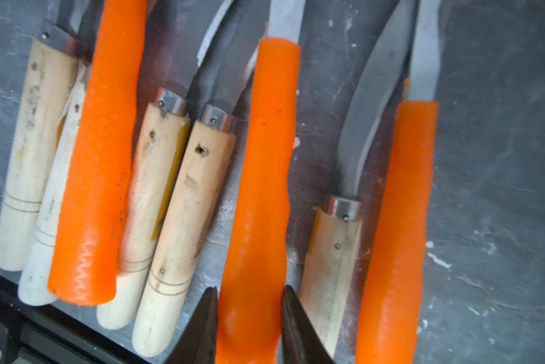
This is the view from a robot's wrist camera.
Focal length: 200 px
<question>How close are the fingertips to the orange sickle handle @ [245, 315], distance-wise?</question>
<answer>0.6 in</answer>
